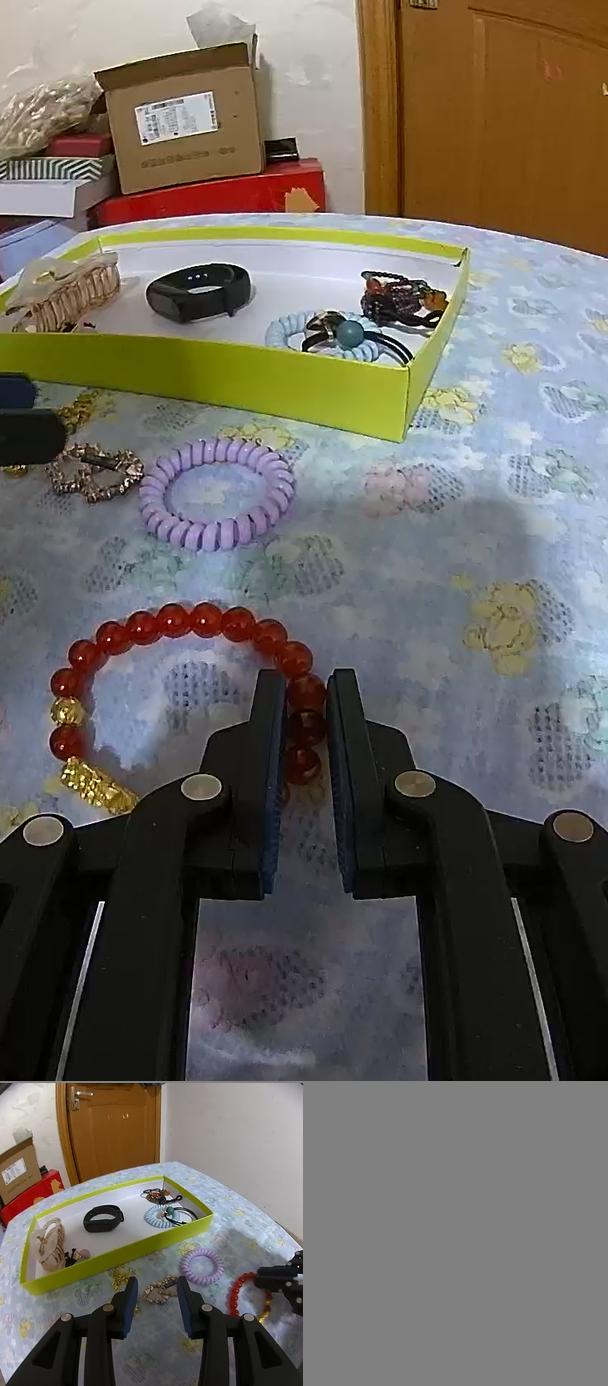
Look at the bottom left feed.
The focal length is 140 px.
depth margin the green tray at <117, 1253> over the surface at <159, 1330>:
36 mm
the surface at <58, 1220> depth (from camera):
186 mm
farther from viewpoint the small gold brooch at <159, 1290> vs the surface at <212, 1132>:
the surface at <212, 1132>
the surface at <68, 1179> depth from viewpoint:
788 mm
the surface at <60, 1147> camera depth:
622 mm
